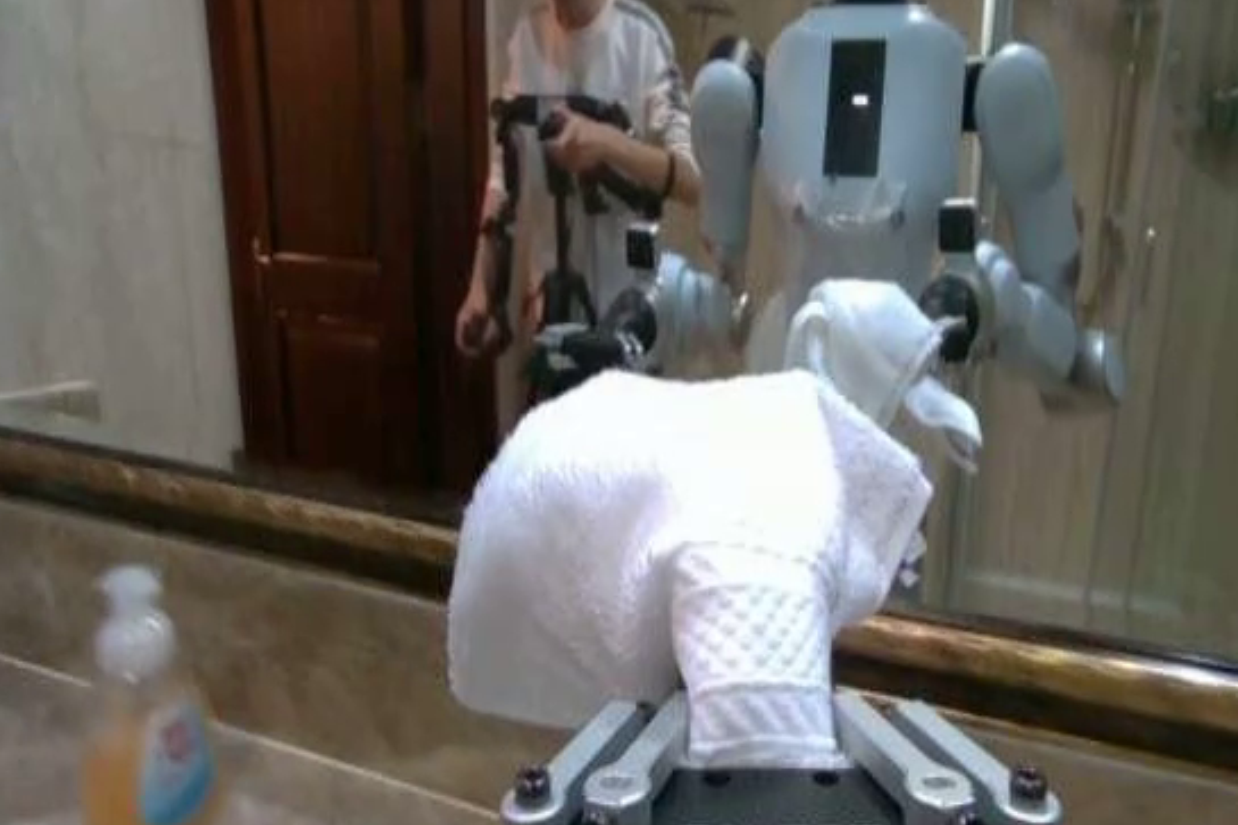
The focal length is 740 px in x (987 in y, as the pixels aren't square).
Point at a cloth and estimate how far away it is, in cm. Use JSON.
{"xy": [687, 546], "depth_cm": 17.9}
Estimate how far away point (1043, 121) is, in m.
0.911
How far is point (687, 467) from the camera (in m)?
0.193
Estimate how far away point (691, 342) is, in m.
1.004
